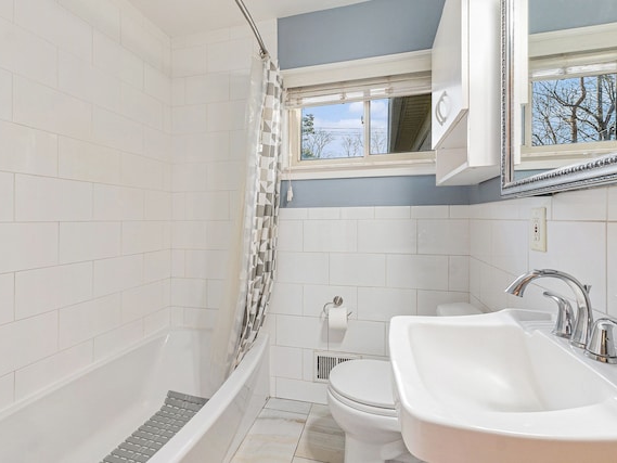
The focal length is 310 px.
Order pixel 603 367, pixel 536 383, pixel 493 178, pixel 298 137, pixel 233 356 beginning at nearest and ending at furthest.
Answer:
pixel 603 367 < pixel 536 383 < pixel 493 178 < pixel 233 356 < pixel 298 137

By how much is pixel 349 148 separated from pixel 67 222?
1551mm

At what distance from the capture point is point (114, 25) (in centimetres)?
170

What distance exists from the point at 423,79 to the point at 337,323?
58.8 inches

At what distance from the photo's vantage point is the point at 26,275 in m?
1.28

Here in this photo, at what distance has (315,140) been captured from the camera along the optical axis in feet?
6.59

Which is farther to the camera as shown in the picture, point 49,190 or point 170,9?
point 170,9

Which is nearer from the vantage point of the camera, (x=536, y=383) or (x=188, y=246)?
(x=536, y=383)

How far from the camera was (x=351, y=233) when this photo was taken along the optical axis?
6.03 ft

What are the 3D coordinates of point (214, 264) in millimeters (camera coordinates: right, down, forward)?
(-624, 216, 2053)

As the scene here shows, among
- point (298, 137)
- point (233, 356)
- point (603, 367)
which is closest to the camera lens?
point (603, 367)

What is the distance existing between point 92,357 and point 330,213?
1.46 metres

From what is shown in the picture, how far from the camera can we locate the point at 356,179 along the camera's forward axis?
1840 mm

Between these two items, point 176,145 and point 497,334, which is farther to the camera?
point 176,145

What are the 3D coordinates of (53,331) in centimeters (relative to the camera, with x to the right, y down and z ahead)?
(-113, 44, 138)

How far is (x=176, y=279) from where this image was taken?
2119mm

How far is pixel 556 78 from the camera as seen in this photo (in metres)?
0.74

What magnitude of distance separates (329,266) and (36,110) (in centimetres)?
156

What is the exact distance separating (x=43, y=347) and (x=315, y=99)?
6.19ft

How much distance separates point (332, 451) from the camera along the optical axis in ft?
4.89

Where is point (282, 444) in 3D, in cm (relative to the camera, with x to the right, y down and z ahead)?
(-13, 107, 155)

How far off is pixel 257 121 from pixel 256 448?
5.50 ft

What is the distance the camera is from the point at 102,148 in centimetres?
162
